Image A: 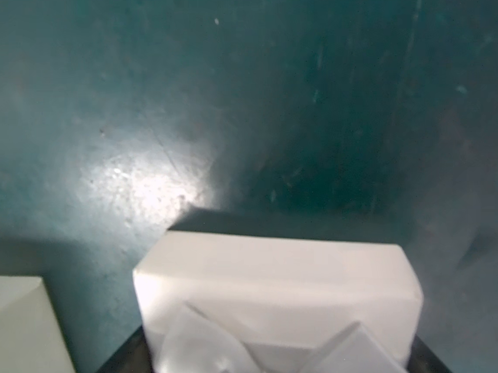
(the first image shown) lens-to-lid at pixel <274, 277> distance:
6.9 centimetres
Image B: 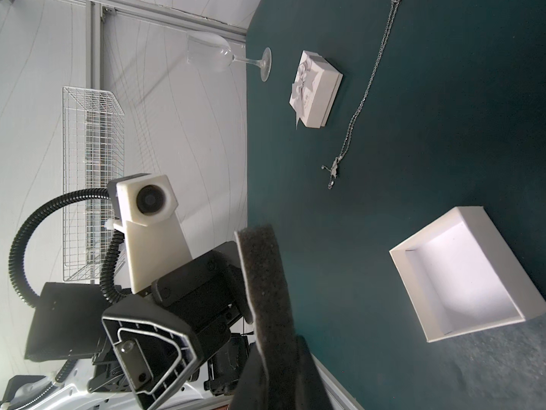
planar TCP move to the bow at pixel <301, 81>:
3.6 centimetres to the right, 7.4 centimetres up
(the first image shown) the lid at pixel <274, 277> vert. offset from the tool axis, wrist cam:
3.6 centimetres up
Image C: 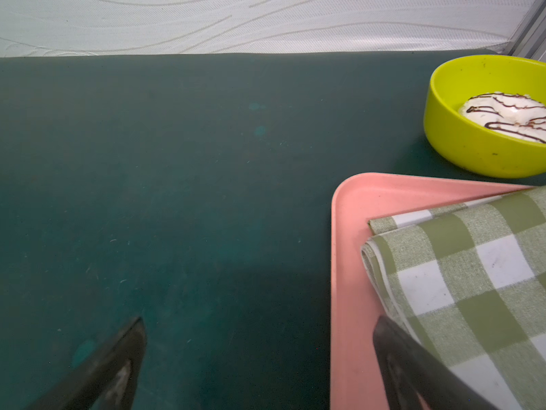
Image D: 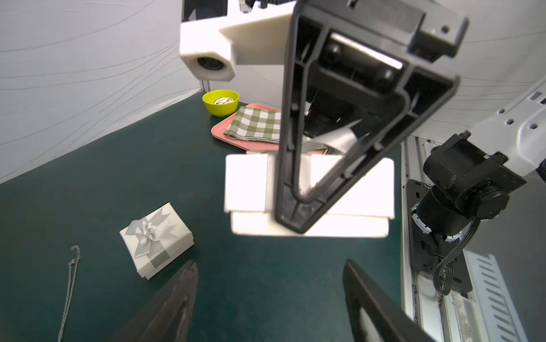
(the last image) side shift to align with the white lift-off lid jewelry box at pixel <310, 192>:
1.8 centimetres to the right
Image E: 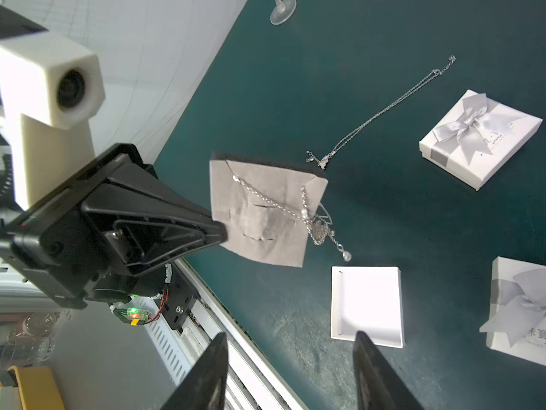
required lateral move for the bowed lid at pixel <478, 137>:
right
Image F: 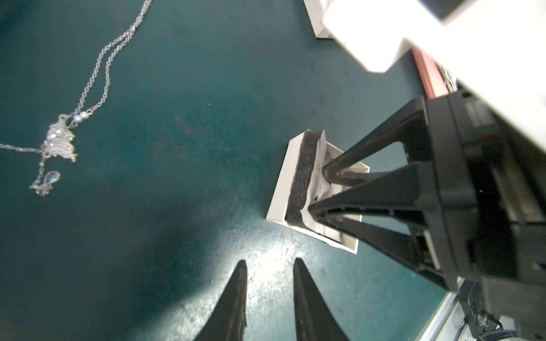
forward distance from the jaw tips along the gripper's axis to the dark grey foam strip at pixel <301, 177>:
6.8 centimetres
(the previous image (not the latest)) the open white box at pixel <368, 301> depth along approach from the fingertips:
14.1 centimetres
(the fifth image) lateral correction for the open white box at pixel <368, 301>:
9.3 centimetres to the right
